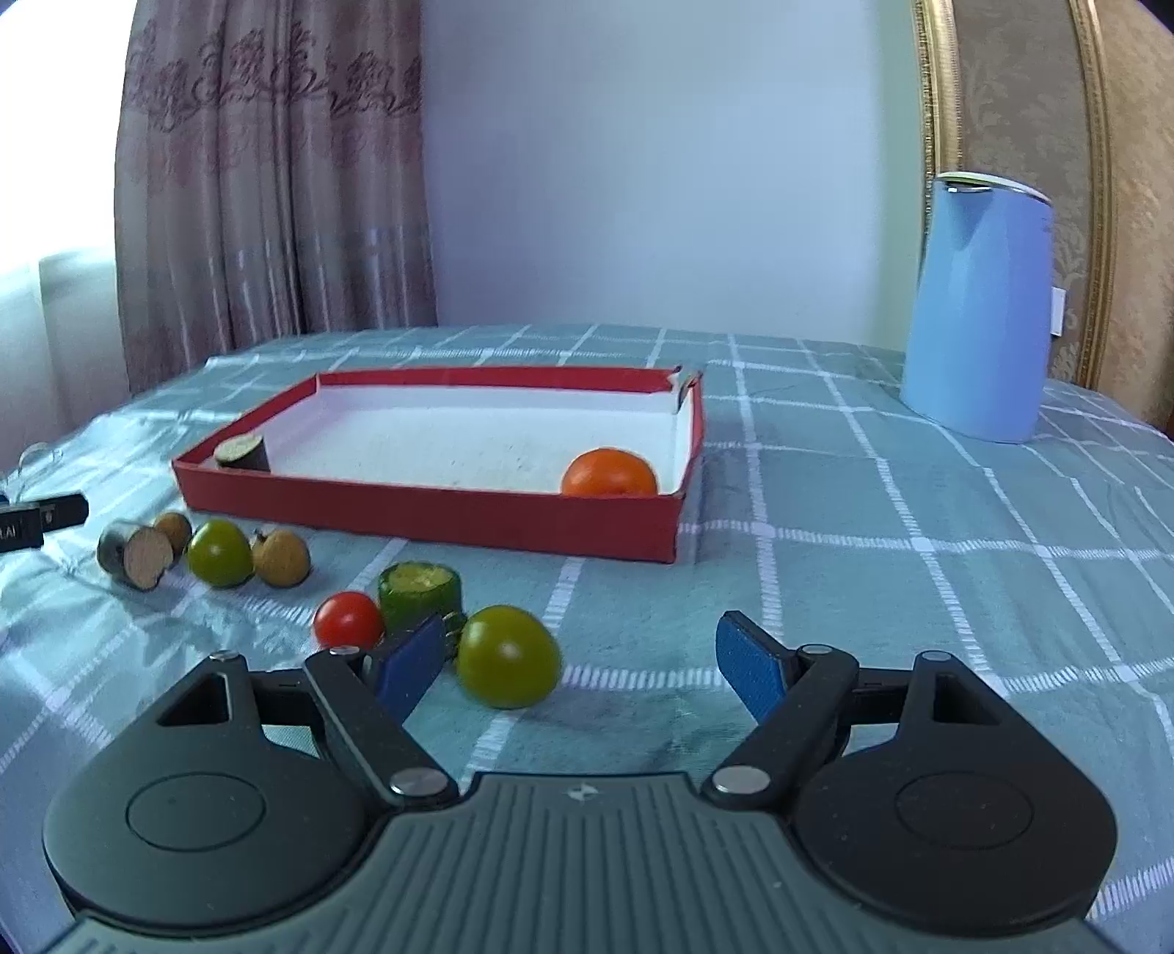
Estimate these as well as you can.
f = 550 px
Q1. If the arm slides the tall blue kettle to the right in the image, does that move it toward or away from the orange tomato at x=605, y=472?
A1. Away from

Q2. Would the camera flash's light be weaker by the time it reached the green tomato at x=507, y=657 than at the tall blue kettle?
A2. No

Q3. If the photo is rotated 180 degrees, on which side of the orange tomato at x=605, y=472 does the tall blue kettle appear, left or right?
A3. Left

Q4. Dragging both straight at the camera, does the tall blue kettle reach it before the green tomato at x=507, y=657?
A4. No

